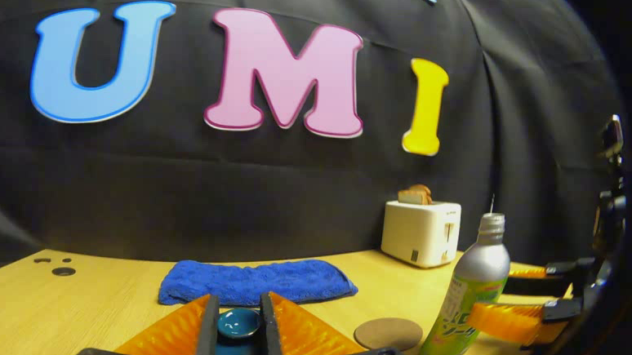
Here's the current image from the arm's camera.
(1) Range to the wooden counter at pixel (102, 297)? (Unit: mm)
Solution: 267 mm
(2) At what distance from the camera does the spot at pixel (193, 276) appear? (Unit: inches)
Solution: 15.5 in
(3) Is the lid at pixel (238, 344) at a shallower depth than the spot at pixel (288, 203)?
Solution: yes
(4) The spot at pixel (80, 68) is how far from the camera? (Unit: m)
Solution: 0.322 m
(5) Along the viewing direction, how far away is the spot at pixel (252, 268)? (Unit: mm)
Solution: 527 mm
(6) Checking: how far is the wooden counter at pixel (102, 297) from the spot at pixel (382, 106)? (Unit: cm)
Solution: 74.2 cm
